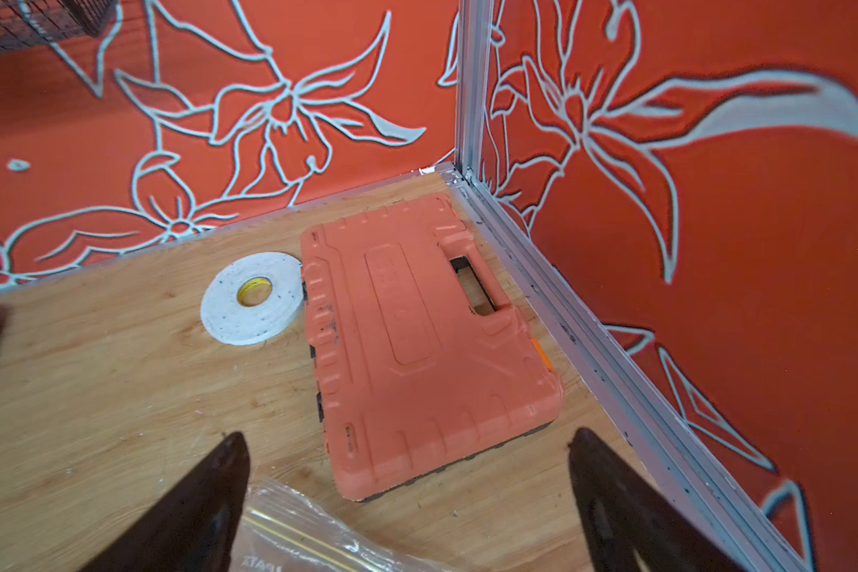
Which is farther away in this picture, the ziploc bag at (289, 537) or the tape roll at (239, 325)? tape roll
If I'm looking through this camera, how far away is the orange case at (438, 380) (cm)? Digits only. 29.1
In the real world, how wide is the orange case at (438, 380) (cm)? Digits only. 19.2
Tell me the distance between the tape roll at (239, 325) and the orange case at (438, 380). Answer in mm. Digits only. 240
